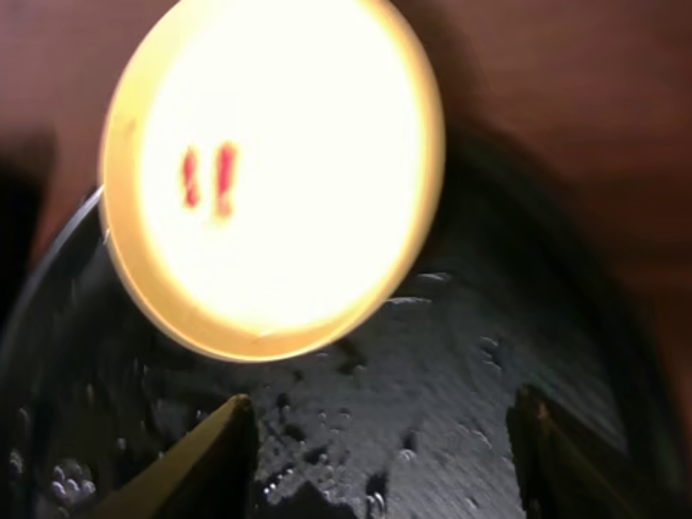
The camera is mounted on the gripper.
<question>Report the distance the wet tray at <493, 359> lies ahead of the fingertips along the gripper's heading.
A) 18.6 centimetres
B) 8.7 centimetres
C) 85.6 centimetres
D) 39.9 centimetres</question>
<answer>B</answer>
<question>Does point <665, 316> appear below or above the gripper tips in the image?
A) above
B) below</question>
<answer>A</answer>
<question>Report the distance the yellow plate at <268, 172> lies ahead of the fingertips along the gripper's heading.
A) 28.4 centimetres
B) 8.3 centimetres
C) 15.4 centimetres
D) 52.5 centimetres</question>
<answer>C</answer>
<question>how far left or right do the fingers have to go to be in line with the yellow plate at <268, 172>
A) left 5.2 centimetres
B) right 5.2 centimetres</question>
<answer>A</answer>
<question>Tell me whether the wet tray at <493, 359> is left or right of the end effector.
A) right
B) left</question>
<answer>A</answer>
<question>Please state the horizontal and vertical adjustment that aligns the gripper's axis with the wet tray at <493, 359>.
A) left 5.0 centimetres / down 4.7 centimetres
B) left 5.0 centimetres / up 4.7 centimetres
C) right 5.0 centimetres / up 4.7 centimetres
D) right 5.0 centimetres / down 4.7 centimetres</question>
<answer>D</answer>
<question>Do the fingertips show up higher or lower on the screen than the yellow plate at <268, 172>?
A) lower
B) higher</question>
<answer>A</answer>
